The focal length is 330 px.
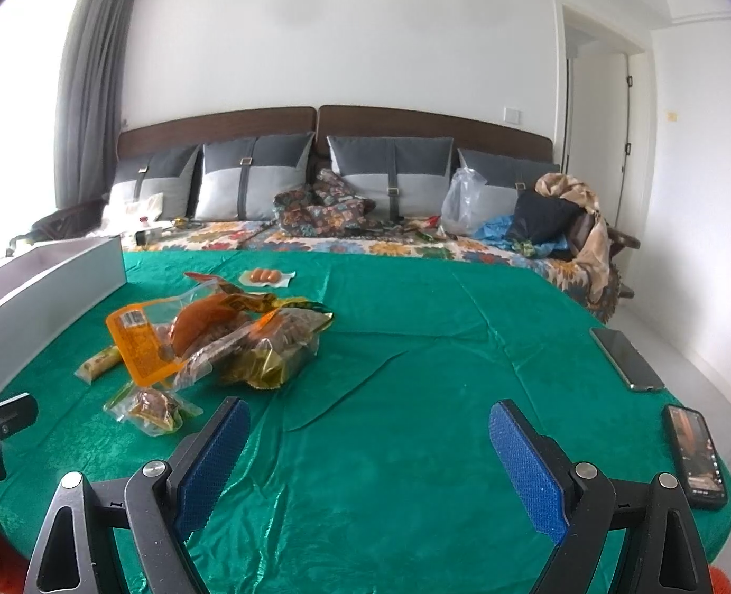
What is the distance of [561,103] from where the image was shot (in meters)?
1.485

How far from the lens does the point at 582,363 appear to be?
0.391m

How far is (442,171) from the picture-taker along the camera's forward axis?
141.4 centimetres

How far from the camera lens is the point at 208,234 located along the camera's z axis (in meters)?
1.190

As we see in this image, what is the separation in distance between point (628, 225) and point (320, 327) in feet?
9.506

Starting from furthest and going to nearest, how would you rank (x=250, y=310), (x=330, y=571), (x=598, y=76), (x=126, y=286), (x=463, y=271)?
(x=598, y=76)
(x=463, y=271)
(x=126, y=286)
(x=250, y=310)
(x=330, y=571)

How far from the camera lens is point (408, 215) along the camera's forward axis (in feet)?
4.585

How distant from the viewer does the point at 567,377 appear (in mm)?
362

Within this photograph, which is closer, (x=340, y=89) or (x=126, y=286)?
(x=126, y=286)

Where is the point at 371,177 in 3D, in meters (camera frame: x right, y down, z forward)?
(0.025, -0.529, 1.383)

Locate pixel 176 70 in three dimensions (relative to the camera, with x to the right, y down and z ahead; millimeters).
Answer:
(-1113, -1362, 1341)

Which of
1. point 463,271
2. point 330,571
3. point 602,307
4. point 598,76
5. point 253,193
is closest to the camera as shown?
point 330,571

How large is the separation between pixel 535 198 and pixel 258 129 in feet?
4.513

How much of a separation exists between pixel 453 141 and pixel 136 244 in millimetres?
1495

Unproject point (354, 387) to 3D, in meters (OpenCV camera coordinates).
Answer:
(-0.011, 0.088, 0.309)

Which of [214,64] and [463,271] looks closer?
[463,271]

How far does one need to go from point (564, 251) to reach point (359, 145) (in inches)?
40.49

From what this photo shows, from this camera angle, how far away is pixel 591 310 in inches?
44.03

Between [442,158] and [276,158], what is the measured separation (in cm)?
76.6

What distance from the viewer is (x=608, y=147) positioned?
1.914 metres

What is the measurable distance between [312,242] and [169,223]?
0.715 meters

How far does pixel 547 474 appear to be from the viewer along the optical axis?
0.066 meters
